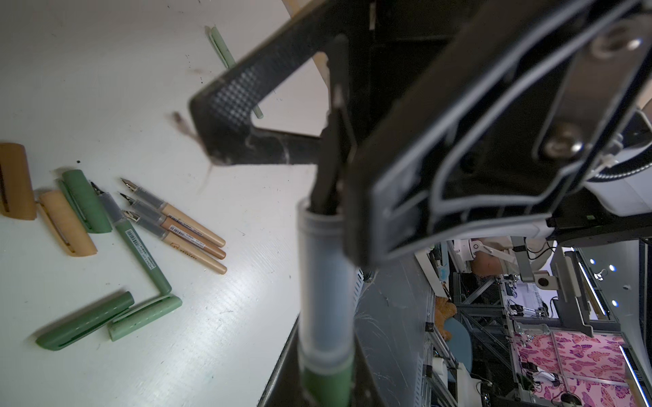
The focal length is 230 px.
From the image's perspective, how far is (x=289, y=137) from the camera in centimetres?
7.6

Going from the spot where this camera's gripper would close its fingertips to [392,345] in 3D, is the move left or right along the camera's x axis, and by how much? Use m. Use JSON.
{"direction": "right", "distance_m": 0.169}

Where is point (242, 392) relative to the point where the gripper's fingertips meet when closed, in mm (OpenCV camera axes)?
(-102, 169, 187)

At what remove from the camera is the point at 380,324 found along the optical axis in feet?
1.800

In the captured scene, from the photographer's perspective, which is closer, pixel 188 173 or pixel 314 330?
pixel 314 330

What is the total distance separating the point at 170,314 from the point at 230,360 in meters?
0.092

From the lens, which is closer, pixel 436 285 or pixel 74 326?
pixel 74 326

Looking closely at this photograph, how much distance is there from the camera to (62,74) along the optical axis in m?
0.217

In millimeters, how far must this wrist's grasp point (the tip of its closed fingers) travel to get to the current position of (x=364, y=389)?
36

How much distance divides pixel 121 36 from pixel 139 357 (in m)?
0.326

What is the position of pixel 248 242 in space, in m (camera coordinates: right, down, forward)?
(-0.111, 0.053, 0.330)

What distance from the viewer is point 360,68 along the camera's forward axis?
0.091 m

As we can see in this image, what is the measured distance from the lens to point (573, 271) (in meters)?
0.516

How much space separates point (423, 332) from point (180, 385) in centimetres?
72.0

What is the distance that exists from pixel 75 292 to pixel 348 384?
0.853 ft

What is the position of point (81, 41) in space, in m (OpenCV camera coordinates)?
(-0.250, -0.156, 0.233)

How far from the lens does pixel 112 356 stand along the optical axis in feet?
0.669

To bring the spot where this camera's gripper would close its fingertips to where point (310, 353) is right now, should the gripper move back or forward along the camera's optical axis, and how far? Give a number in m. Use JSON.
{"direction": "back", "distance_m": 0.045}

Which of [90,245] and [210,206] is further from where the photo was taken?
[210,206]

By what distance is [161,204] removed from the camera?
25.1 centimetres

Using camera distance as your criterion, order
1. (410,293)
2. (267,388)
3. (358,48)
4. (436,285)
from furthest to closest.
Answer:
(436,285) > (410,293) > (267,388) > (358,48)

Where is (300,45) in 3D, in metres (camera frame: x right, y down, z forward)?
(-0.008, -0.044, 0.068)

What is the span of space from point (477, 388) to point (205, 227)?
1048 millimetres

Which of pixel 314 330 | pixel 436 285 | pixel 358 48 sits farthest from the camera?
pixel 436 285

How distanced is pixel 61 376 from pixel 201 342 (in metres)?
0.106

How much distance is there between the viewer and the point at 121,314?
211 mm

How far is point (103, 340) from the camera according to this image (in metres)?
0.202
